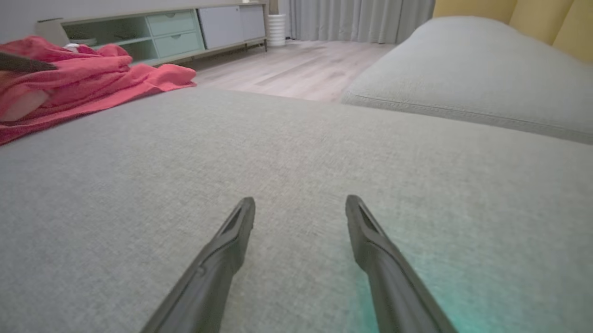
(1) Depth reading at the point at (233, 271)?
Solution: Around 3.3 inches.
(2) the depth at the point at (192, 191)?
Solution: Its depth is about 5.6 inches.
(3) farther from camera: the point at (486, 286) than the point at (192, 222)? (Y/N)
Solution: N.
(4) Which one is less deep in the scene, the point at (425, 46) or the point at (122, 313)?
Solution: Going with the point at (122, 313).
(5) If I'm looking through this camera, how far away is the point at (510, 246)?
Solution: Looks like 3.9 inches.
(6) How far is the point at (233, 271) to the point at (192, 191)?
Solution: Roughly 3.0 inches in a straight line.
(7) How far apart are the point at (122, 313) and the point at (192, 222) in real space, point to point?
Solution: Looks like 1.9 inches.
